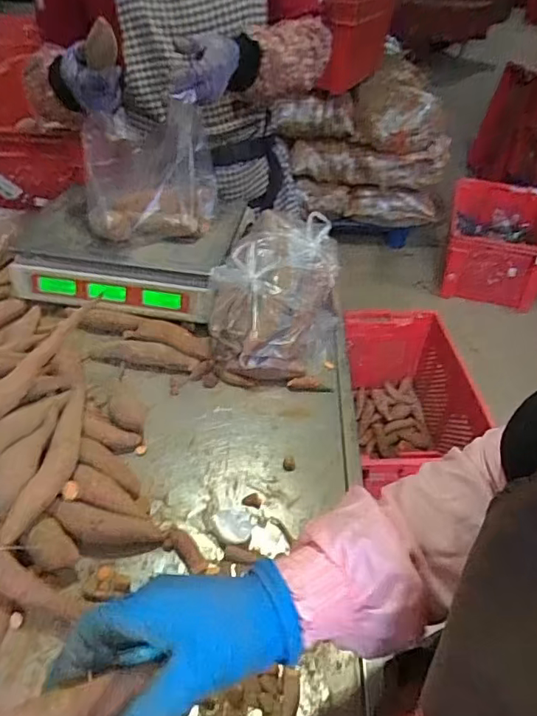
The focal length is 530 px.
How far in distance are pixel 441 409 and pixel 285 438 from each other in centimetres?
127.7

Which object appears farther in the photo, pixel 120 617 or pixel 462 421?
pixel 462 421

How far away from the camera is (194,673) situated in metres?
0.28

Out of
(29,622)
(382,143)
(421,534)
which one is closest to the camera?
(421,534)

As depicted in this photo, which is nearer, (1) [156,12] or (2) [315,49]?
(1) [156,12]

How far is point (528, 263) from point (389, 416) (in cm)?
106.2

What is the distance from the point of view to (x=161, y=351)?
79.0cm

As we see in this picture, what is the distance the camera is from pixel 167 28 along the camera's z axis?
0.94 meters

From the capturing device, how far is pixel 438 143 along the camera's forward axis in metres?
2.54

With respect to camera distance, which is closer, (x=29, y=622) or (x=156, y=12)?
(x=29, y=622)

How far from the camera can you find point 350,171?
2.48 metres

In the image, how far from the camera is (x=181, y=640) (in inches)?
11.40

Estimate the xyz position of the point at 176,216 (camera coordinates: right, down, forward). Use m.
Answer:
(-0.154, -0.236, 0.880)

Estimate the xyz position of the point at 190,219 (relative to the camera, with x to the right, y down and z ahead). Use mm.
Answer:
(-131, -234, 888)

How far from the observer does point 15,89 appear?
1199 mm

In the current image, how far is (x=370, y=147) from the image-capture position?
2461 millimetres

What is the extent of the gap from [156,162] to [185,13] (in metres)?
0.32

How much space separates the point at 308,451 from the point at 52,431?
0.31 meters

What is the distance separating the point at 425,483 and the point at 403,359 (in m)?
1.55

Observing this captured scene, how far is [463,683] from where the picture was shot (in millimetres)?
224

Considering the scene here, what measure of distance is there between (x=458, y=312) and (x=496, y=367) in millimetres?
311

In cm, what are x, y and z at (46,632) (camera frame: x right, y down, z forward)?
(-21.2, 26.2, 50.1)

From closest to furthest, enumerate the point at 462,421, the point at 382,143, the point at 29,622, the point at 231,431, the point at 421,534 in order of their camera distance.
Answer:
the point at 421,534 → the point at 29,622 → the point at 231,431 → the point at 462,421 → the point at 382,143
